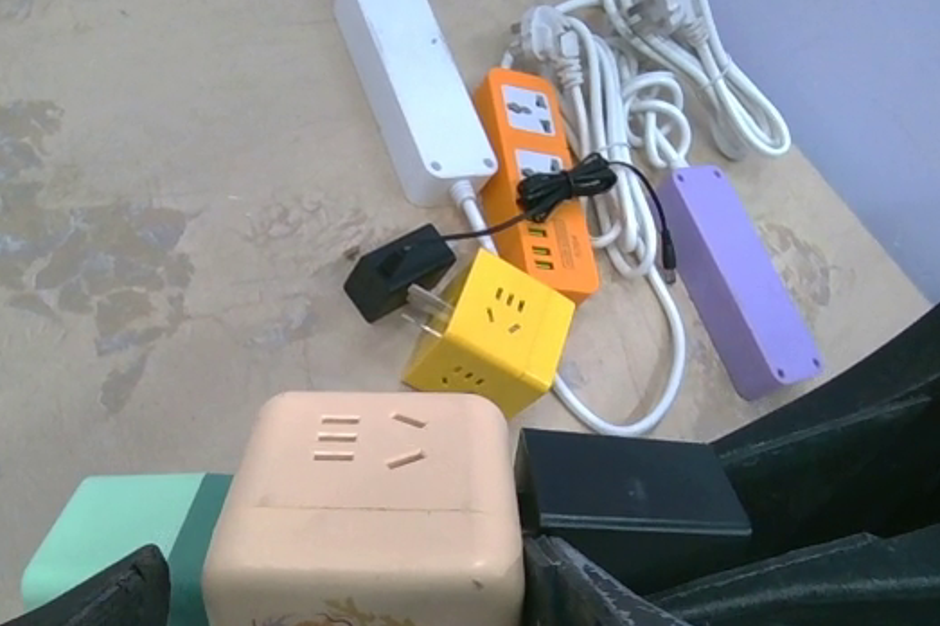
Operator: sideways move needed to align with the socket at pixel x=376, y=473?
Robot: Right 5 millimetres.
